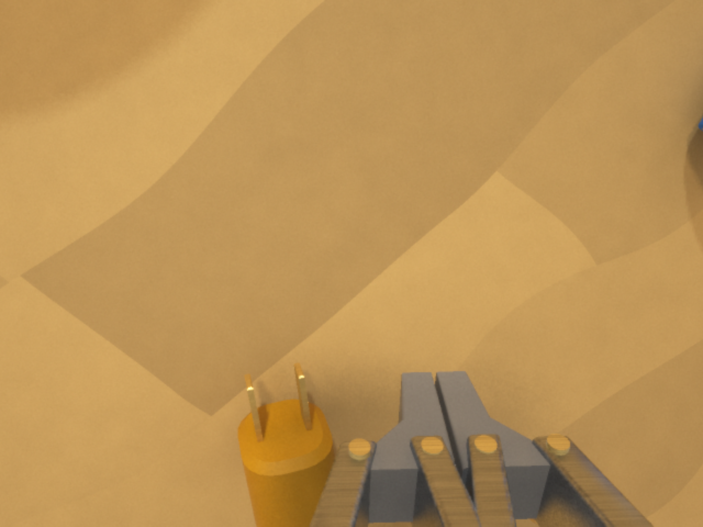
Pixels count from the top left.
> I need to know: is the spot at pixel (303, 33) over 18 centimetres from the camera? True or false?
False.
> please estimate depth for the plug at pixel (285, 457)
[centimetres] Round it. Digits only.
15
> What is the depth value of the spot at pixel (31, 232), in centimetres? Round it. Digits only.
13
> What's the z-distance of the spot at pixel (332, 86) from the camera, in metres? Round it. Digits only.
0.14
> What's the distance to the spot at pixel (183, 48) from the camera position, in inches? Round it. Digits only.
5
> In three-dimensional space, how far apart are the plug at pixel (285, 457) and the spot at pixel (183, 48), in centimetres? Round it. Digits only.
10
